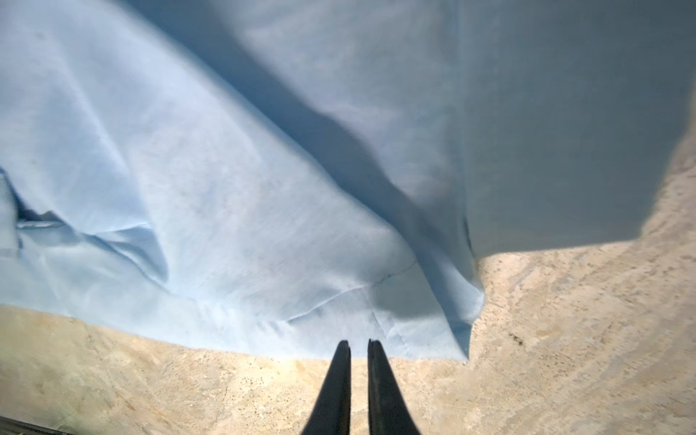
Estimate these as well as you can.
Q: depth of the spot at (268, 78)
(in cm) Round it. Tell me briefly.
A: 8 centimetres from the camera.
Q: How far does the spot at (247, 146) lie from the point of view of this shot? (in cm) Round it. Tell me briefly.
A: Roughly 8 centimetres from the viewpoint.
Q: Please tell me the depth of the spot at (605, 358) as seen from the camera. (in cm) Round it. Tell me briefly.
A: Around 12 centimetres.
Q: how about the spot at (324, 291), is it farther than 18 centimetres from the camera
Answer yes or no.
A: no
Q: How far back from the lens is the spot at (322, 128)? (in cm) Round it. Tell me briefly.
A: Somewhere near 8 centimetres.
